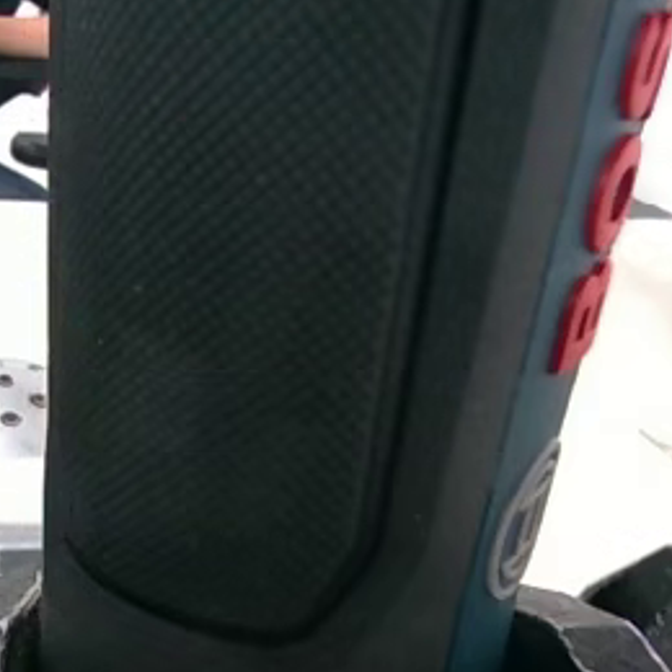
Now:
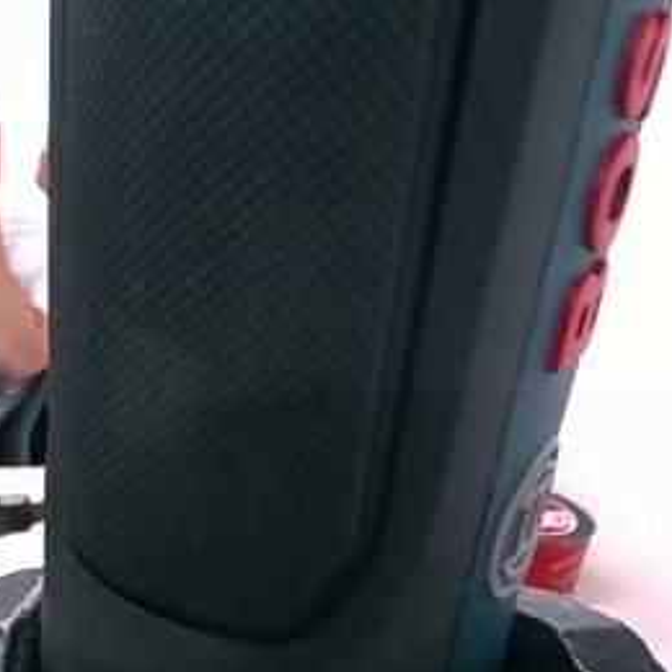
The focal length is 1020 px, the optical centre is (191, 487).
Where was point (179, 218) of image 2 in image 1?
on the gripper
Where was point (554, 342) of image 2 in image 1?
on the gripper
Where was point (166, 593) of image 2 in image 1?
on the gripper
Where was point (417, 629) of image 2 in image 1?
on the gripper
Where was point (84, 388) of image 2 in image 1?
on the gripper
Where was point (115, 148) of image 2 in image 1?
on the gripper
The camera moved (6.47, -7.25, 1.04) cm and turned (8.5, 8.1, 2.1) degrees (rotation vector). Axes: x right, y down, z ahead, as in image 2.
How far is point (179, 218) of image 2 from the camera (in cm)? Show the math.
Match in image 1: it moves with the camera, so can't triangulate
Depth ≈ 5.8 cm
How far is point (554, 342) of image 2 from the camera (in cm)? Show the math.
Match in image 1: it moves with the camera, so can't triangulate
Depth ≈ 6.1 cm
